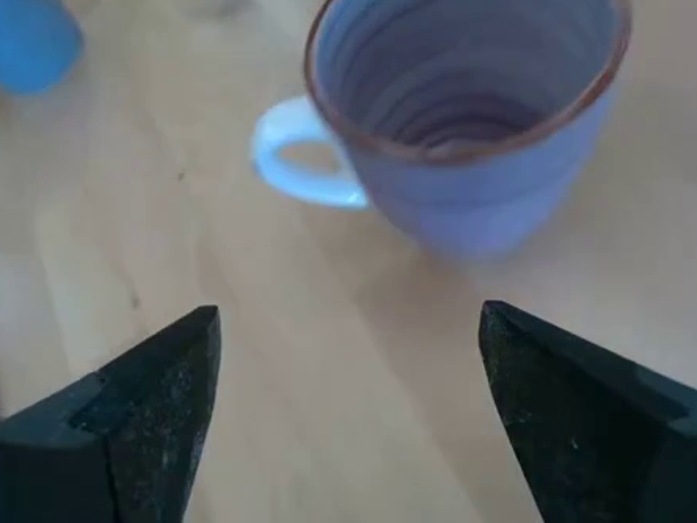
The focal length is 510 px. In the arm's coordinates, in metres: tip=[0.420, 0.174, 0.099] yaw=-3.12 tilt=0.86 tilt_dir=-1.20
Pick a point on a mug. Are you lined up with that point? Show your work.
Mug: at (468, 46)
Spot straight below the gripper: (436, 399)
Offset right in the image: about 0.032 m
Offset up in the image: about 0.112 m
Image right, in the arm's axes = (cos(yaw), sin(yaw)) = (cos(-3.12), sin(-3.12)) = (-1.000, -0.022)
Image up, in the arm's axes = (-sin(yaw), cos(yaw)) = (0.022, -1.000)
Move = offset right * image right + offset up * image up = 0.032 * (-1.000, -0.022) + 0.112 * (0.022, -1.000) = (-0.030, -0.113) m
New position = tip + move = (0.420, 0.174) + (-0.030, -0.113) = (0.390, 0.061) m
Length of the move = sqrt((-0.030)^2 + (-0.113)^2) = 0.117 m
Lined up (within 0.02 m)? 0.117 >= 0.02, so no
